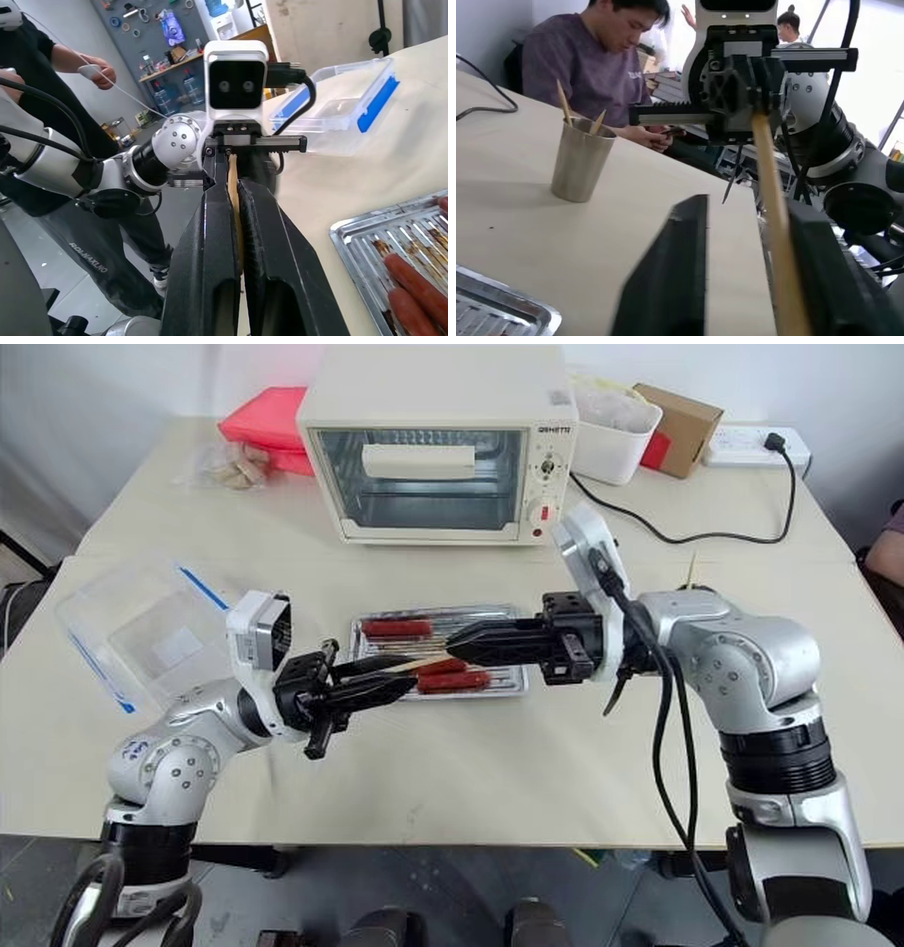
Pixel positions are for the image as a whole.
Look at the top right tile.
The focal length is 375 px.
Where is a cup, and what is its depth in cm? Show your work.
Pixel: (584, 158)
Edge pixels: (566, 200), (592, 121)
Span in the image = sqrt((592 - 566)^2 + (200 - 121)^2) = 83 px
Real span ≈ 10.1 cm
Depth = focal length * real span / span in the image = 375 * 10.1 / 83 = 45.6 cm
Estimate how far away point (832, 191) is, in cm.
33.2
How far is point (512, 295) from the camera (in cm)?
24.8
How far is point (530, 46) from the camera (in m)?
1.006
